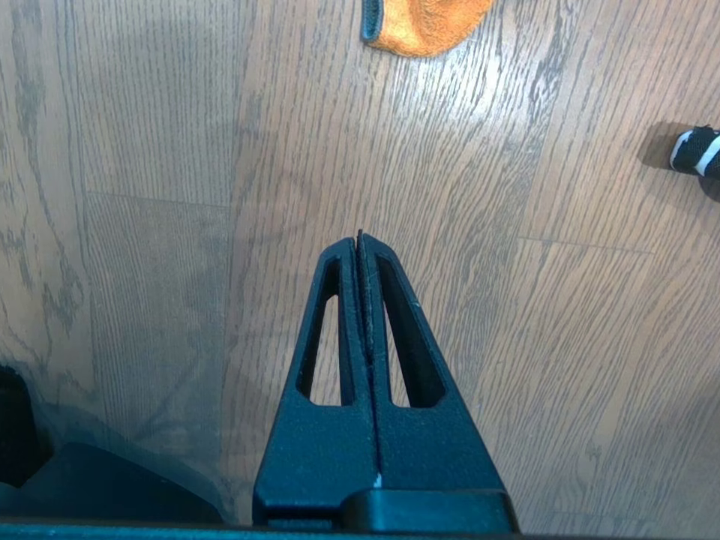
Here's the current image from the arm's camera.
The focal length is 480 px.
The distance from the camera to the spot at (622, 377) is 20.3 in.
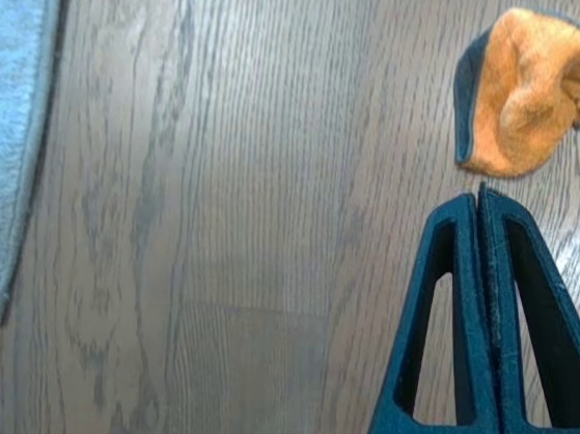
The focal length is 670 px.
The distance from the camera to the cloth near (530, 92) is 20.2 in.
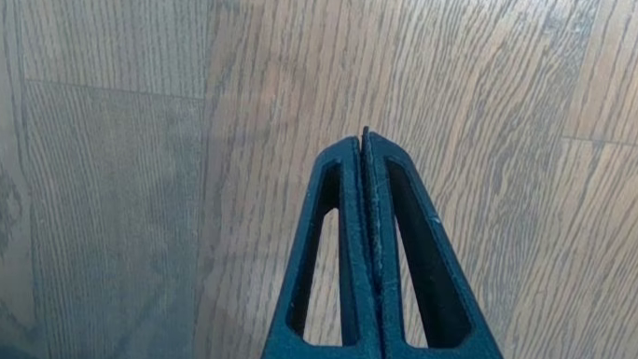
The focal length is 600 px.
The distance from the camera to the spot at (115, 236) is 18.1 in.
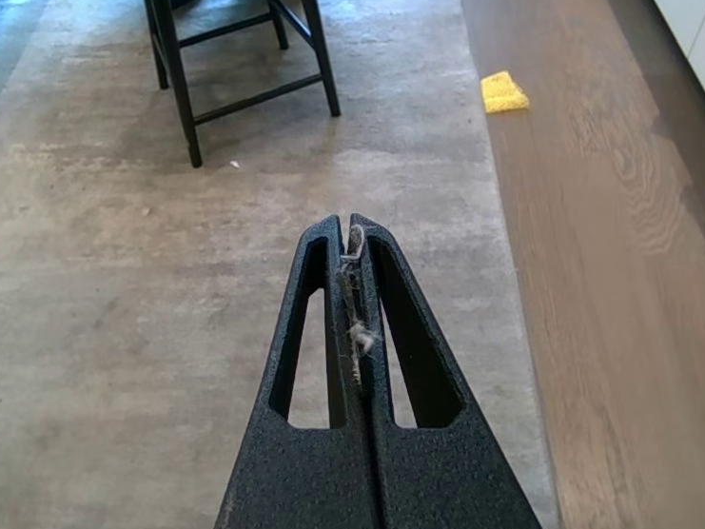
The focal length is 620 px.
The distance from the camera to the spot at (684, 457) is 43.1 in.
